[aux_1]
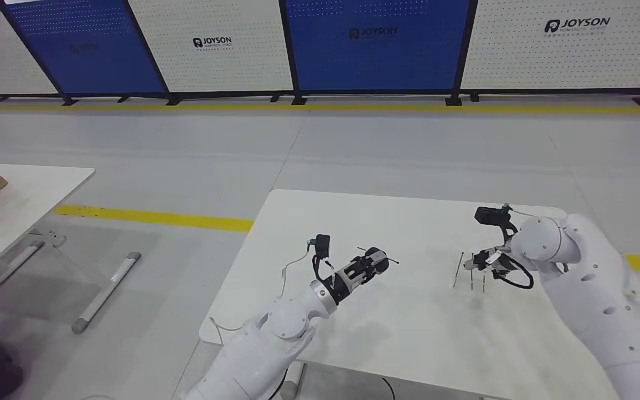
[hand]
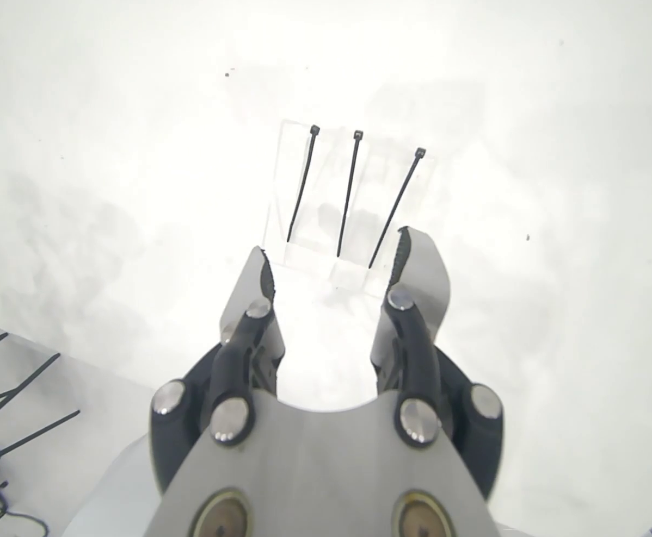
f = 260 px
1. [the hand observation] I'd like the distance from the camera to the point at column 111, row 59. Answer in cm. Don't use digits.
nineteen centimetres
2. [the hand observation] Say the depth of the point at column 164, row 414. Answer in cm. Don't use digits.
six centimetres
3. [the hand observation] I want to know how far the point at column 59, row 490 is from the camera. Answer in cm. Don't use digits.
two hundred seventy centimetres
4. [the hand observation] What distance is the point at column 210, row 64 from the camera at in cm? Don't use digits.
seventeen centimetres
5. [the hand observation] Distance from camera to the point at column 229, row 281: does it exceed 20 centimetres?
yes
